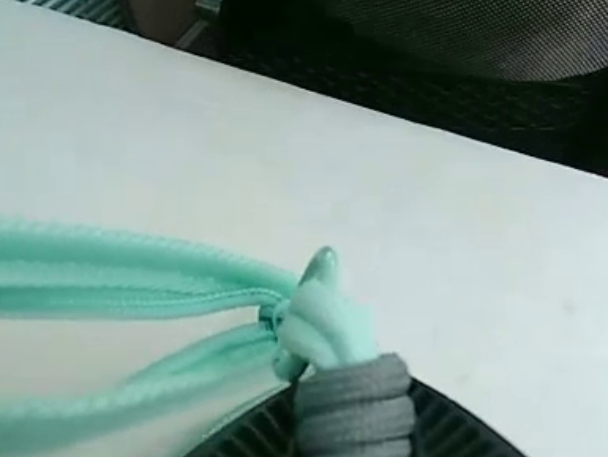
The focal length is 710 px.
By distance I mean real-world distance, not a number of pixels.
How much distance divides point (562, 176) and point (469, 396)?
196 mm

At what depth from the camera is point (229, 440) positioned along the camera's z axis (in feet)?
0.368

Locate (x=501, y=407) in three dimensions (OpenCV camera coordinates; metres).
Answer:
(0.092, 0.084, 0.323)

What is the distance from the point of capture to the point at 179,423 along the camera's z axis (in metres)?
0.284

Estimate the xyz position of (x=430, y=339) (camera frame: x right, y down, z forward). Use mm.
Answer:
(63, 55, 348)

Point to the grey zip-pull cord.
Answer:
[349, 445]

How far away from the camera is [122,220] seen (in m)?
0.405

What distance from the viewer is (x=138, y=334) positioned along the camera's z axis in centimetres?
33.6

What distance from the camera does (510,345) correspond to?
0.350 metres

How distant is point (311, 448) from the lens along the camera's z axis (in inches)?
4.45

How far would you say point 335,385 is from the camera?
0.384 ft

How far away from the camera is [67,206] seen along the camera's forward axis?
41.2 centimetres
